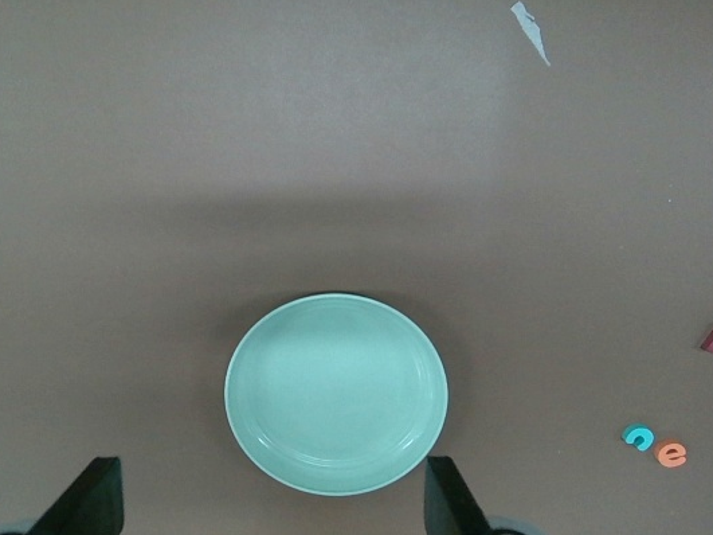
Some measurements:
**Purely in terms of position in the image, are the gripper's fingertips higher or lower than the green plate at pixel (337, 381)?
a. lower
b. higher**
a

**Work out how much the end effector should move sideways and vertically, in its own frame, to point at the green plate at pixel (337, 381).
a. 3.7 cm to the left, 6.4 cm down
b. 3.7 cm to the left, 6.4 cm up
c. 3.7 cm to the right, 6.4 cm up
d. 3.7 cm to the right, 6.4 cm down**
d

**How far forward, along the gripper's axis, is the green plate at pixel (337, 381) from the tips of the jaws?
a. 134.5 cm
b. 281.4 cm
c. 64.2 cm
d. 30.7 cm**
d

